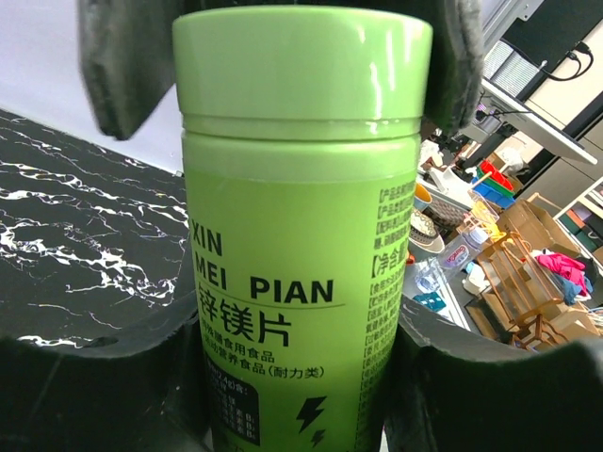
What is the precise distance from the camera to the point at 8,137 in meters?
0.56

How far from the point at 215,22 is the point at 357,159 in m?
0.03

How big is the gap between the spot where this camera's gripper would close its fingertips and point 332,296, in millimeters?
74

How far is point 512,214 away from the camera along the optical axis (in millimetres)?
3324

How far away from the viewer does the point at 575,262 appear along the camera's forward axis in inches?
90.85

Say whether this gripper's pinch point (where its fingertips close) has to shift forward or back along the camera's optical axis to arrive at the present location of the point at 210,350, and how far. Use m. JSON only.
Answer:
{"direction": "back", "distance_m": 0.059}

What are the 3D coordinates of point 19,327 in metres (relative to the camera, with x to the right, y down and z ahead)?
(-0.298, 0.103, 0.382)

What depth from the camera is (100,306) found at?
0.44 m

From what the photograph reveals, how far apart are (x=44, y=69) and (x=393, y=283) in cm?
76.6

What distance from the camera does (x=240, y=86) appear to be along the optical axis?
6.4 cm

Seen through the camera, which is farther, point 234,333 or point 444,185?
point 444,185

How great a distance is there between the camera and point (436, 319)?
4.12 inches

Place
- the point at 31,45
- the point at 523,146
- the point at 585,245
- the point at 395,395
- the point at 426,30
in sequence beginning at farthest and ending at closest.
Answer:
the point at 523,146 → the point at 585,245 → the point at 31,45 → the point at 395,395 → the point at 426,30

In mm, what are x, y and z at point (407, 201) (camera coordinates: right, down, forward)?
(23, -6, 81)

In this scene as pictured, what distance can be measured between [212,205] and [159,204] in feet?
1.93

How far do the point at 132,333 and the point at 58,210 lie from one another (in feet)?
1.70

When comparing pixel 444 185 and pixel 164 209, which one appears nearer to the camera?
pixel 164 209

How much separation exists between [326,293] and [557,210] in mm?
4902

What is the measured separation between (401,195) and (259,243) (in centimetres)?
3.1

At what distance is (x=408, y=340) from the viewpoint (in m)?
0.09

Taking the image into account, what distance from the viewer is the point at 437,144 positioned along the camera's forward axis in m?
1.28

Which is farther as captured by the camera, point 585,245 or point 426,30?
point 585,245

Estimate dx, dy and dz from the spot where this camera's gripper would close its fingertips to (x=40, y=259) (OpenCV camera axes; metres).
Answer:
(-0.320, 0.018, 0.297)

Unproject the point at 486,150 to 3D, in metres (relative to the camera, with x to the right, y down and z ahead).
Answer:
(0.639, -0.276, 1.269)

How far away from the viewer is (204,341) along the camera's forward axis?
9.2 cm

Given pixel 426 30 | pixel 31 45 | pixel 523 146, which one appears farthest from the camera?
pixel 523 146

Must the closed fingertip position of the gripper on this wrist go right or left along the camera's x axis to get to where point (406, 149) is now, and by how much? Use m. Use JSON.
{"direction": "right", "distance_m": 0.023}
